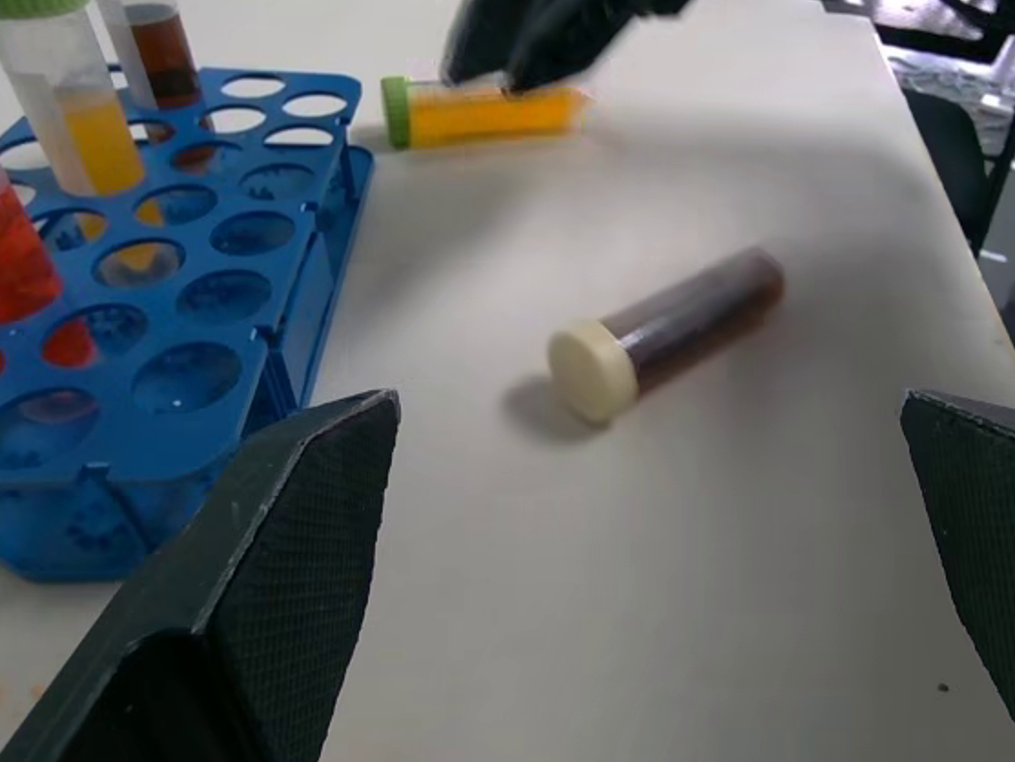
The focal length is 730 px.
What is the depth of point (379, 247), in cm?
31.8
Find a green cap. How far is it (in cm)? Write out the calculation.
Pixel: (396, 112)
Endpoints: (395, 77), (395, 146)
Size in the image = 146 - 77 = 69 px
Actual size ~ 3.5 cm
Depth = focal length * actual size / size in the image = 730 * 3.5 / 69 = 37.0 cm
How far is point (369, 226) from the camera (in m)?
0.330
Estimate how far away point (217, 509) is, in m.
0.066
